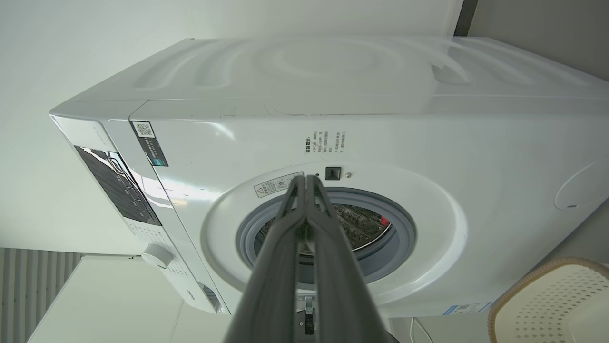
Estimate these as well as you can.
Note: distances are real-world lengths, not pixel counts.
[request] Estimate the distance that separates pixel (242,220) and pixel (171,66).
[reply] About 307 mm.
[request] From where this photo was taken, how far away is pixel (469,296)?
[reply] About 565 mm.
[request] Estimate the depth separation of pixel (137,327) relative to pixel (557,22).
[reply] About 643 mm.
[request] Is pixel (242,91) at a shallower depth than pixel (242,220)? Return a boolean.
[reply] True
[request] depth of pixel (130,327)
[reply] About 1086 mm.
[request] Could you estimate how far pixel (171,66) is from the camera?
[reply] About 421 mm.
